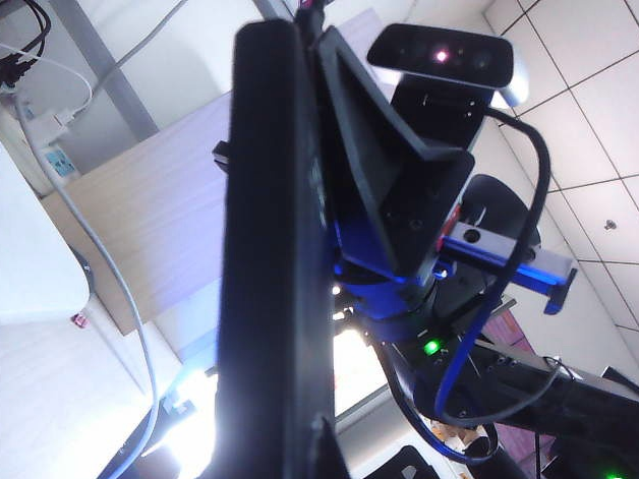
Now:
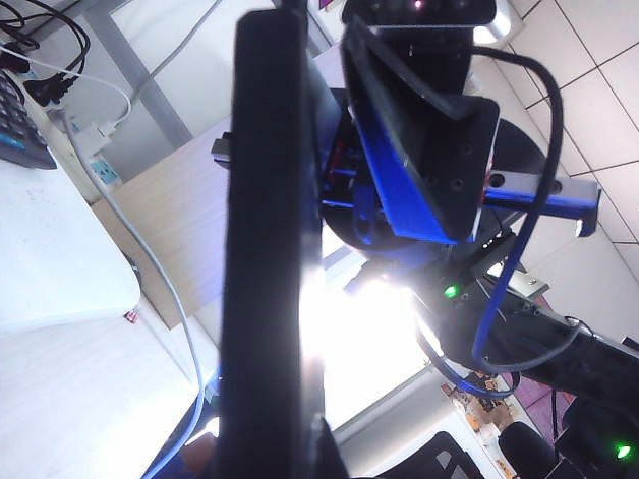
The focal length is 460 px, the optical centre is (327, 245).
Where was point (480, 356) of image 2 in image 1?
moved
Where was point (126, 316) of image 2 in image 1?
[74, 320]
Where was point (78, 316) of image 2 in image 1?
[11, 319]
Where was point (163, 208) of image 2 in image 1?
[122, 205]
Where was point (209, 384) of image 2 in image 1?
[165, 396]
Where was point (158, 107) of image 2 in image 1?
[123, 97]
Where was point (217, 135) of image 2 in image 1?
[184, 129]
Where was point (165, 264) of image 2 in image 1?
[121, 265]
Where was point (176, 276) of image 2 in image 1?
[133, 278]
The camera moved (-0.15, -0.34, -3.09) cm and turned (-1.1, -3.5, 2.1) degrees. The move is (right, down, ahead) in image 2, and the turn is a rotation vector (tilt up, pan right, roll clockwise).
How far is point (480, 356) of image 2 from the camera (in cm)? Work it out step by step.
In image 1: it moved, so can't triangulate
Estimated depth ≈ 28.9 cm
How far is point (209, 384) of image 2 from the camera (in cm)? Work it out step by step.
In image 1: (165, 396)
Lens distortion: small
With the camera's turn undone = (165, 396) rotated by (1.1, 3.5, -2.1) degrees = (202, 389)
Parallax in x = 202 − 209 = -7 px, too small to triangulate
Estimated depth ≈ 65.7 cm
